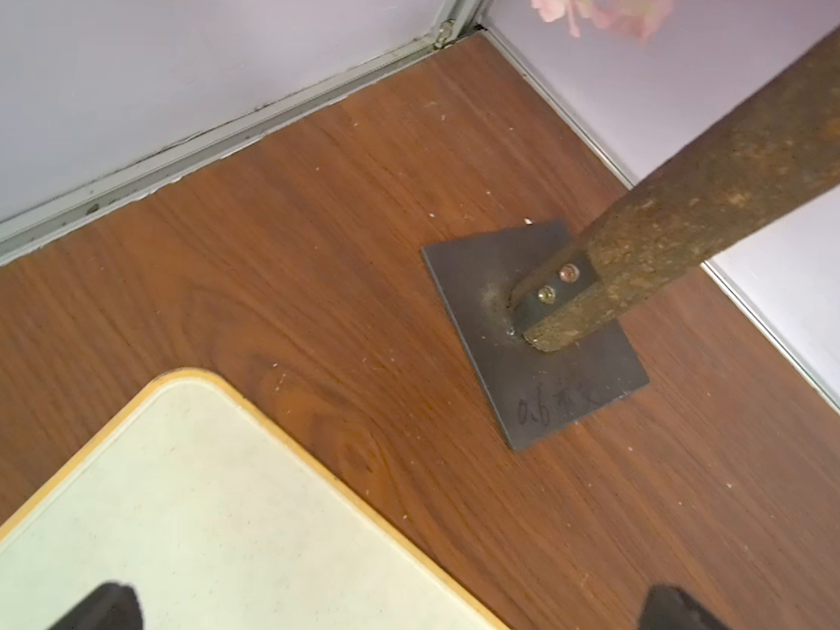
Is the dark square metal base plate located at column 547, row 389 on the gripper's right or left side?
Right for the dark square metal base plate located at column 547, row 389.
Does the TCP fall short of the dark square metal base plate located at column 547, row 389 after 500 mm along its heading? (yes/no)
no
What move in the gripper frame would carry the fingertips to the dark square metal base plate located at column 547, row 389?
In the end effector's frame, the offset from the fingertips to the dark square metal base plate located at column 547, row 389 is 108 mm right, 121 mm down and 215 mm forward.
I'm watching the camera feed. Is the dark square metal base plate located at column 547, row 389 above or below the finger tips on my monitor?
In the image, the dark square metal base plate located at column 547, row 389 is above the finger tips.
